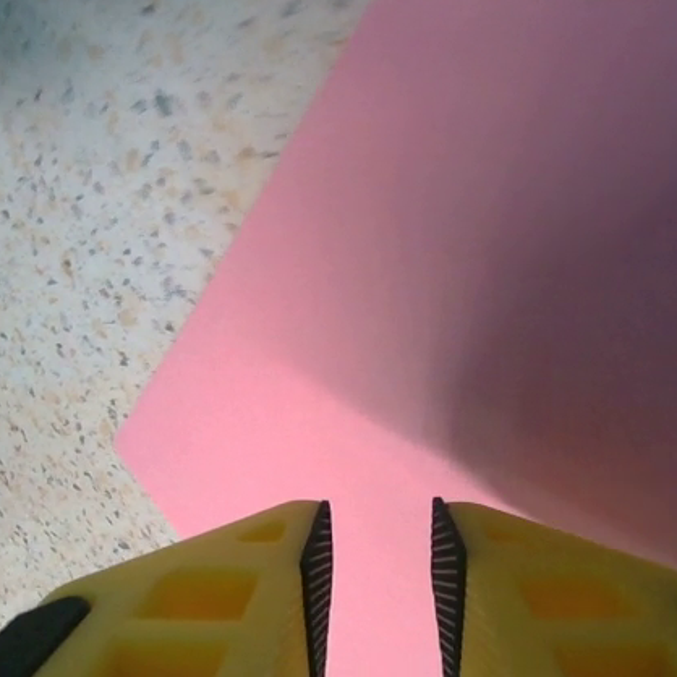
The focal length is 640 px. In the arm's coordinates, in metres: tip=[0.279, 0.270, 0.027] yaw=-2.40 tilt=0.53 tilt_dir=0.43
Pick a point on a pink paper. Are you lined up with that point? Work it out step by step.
Pink paper: at (553, 272)
Spot straight below the gripper: (437, 466)
Error right in the picture ≈ 0.017 m
Error up in the picture ≈ 0.037 m
Picture right, in the arm's axes = (cos(yaw), sin(yaw)) = (cos(-2.40), sin(-2.40)) = (-0.737, -0.675)
Picture up, in the arm's axes = (-sin(yaw), cos(yaw)) = (0.675, -0.737)
Move = error right * picture right + error up * picture up = 0.017 * (-0.737, -0.675) + 0.037 * (0.675, -0.737) = (0.012, -0.039) m
Target = tip + move = (0.279, 0.270) + (0.012, -0.039) = (0.291, 0.231) m
Distance to move = sqrt(0.012^2 + (-0.039)^2) = 0.041 m
Lined up (within 0.02 m)? 0.041 >= 0.02, so no
